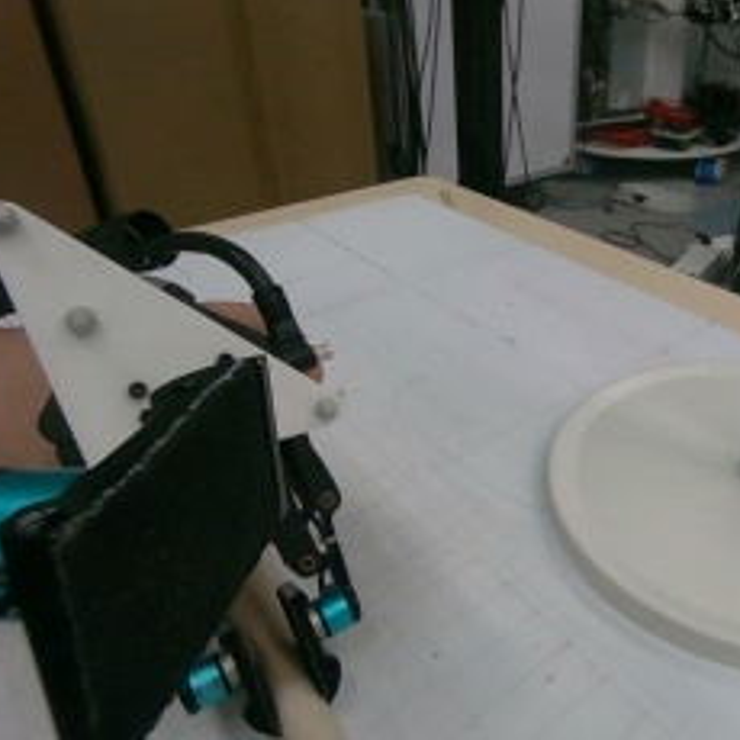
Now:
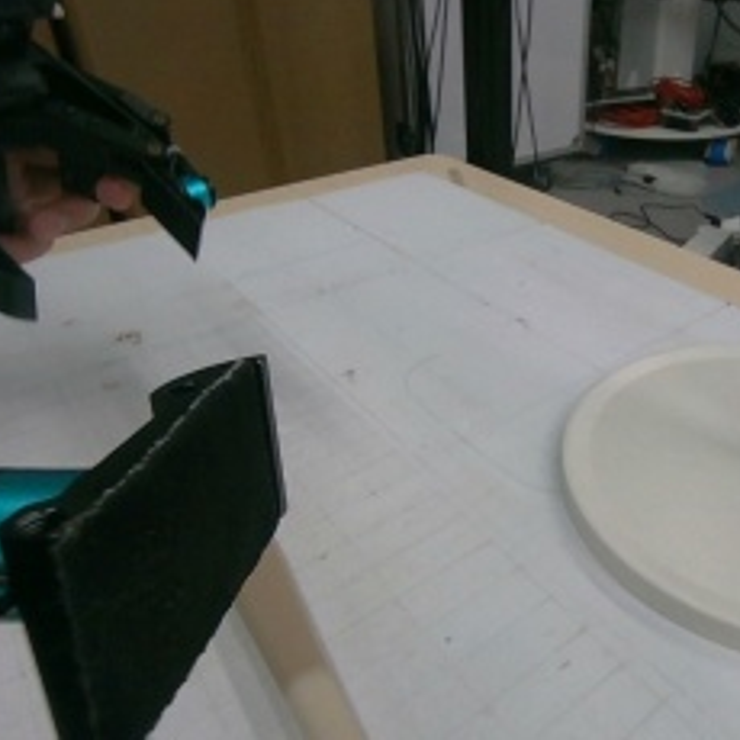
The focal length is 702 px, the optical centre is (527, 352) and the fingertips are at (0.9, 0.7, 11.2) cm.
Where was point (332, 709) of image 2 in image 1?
[317, 721]
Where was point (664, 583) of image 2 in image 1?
[647, 598]
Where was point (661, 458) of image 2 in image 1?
[645, 475]
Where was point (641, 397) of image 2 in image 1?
[627, 415]
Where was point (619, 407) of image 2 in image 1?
[604, 424]
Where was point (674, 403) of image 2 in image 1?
[658, 421]
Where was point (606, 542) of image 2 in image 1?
[590, 557]
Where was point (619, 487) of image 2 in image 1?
[604, 504]
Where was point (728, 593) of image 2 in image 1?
[710, 607]
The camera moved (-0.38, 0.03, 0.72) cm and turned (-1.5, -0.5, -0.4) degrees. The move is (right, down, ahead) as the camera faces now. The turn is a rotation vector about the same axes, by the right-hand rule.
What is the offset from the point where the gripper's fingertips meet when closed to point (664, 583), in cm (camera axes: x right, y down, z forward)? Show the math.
In image 1: (647, 598)
Lens distortion: small
Without the rotation = (647, 598) rotated by (1.5, 0.5, 0.4) degrees = (651, 579)
Shift in x = 651 - 664 = -13 px
Pixels from centre = 651 - 527 = 124 px
Depth = (focal length * move right - pixels from centre * move ahead) / shift = (702 * (-0.38) - 124 * 0.72) / (-13) = (-266.76 - 89.28) / (-13) = -356.04 / (-13) = 27.4 cm
Right of the camera = (x - centre x) * depth / focal length = (664 - 527) * 27.4 / 702 = 5.3 cm
Down from the camera = (y - centre y) * depth / focal length = (583 - 352) * 27.4 / 702 = 9.0 cm
From the fingertips = (right, down, depth) - fingertips = (5.3, 9.0, 27.4) - (0.9, 0.7, 11.2) = (4.4, 8.3, 16.2) cm
Would closing now pinch that exact spot? no
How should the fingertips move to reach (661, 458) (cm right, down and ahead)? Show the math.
In image 1: (645, 475)
Lens distortion: small
Without the rotation = (645, 475) rotated by (1.5, 0.5, 0.4) degrees = (650, 457)
Shift in x = 650 - 661 = -11 px
Pixels from centre = 650 - 527 = 123 px
Depth = (focal length * move right - pixels from centre * move ahead) / shift = (702 * (-0.38) - 123 * 0.72) / (-11) = (-266.76 - 88.56) / (-11) = -355.32 / (-11) = 32.3 cm
Right of the camera = (x - centre x) * depth / focal length = (661 - 527) * 32.3 / 702 = 6.2 cm
Down from the camera = (y - centre y) * depth / focal length = (458 - 352) * 32.3 / 702 = 4.9 cm
From the fingertips = (right, down, depth) - fingertips = (6.2, 4.9, 32.3) - (0.9, 0.7, 11.2) = (5.3, 4.2, 21.1) cm
Would closing now pinch that exact spot? no
